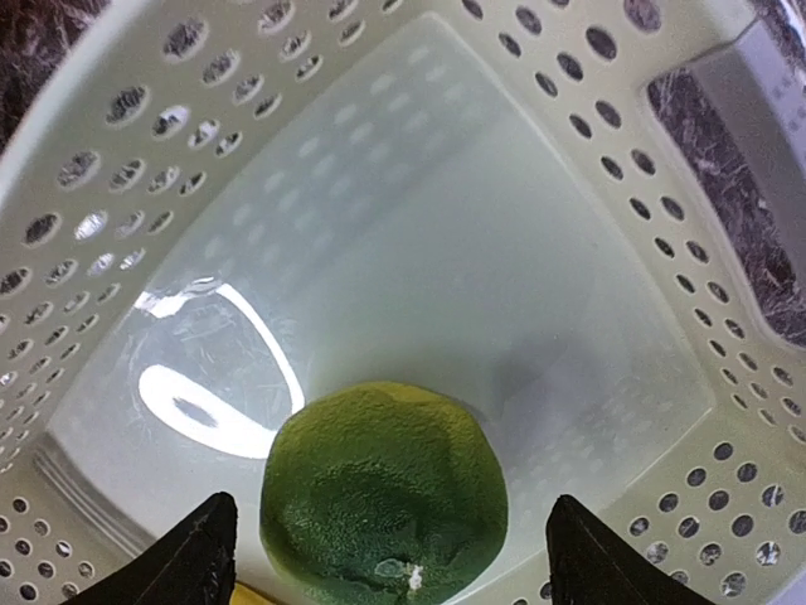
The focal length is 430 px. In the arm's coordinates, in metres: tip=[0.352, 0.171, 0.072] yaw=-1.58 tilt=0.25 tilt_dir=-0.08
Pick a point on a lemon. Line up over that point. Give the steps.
Lemon: at (384, 501)
Where the gripper would land: (393, 522)
Error right in the image: about -0.002 m
Error up in the image: about 0.006 m
Image right, in the arm's axes = (cos(yaw), sin(yaw)) = (cos(-1.58), sin(-1.58)) = (-0.009, -1.000)
Image up, in the arm's axes = (-sin(yaw), cos(yaw)) = (1.000, -0.009)
Move = error right * image right + error up * image up = -0.002 * (-0.009, -1.000) + 0.006 * (1.000, -0.009) = (0.006, 0.002) m
Target = tip + move = (0.352, 0.171) + (0.006, 0.002) = (0.358, 0.173) m
Distance to move = sqrt(0.006^2 + 0.002^2) = 0.006 m
Lined up before the move (within 0.02 m)? 0.006 < 0.02, so yes
